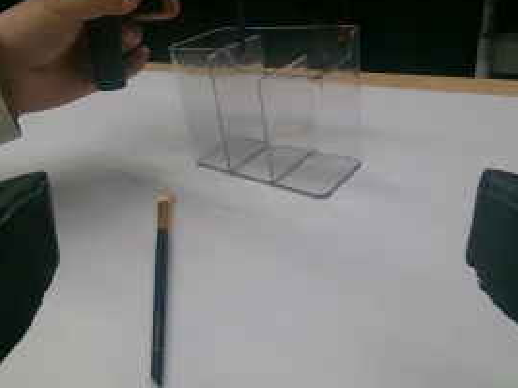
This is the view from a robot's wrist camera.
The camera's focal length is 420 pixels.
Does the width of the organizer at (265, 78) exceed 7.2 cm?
yes
